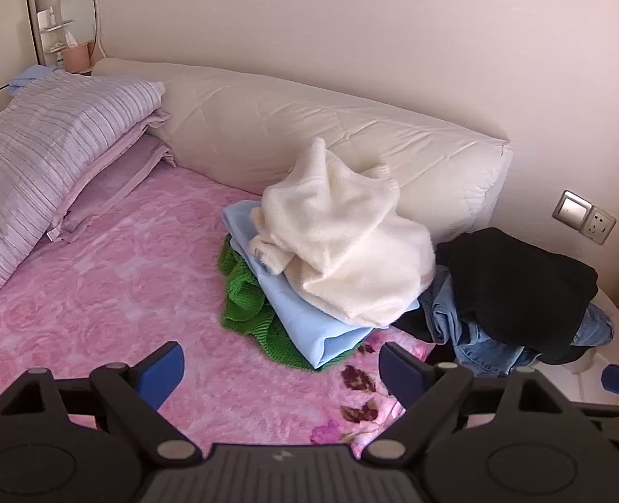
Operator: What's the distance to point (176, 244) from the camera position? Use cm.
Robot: 76.2 centimeters
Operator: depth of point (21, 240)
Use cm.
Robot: 62.8 centimeters
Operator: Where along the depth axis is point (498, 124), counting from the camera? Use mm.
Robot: 704 millimeters
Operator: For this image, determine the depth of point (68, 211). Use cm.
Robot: 75.6 centimeters
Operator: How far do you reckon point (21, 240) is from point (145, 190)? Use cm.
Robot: 35.2 centimeters
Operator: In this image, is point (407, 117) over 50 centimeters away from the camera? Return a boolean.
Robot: true
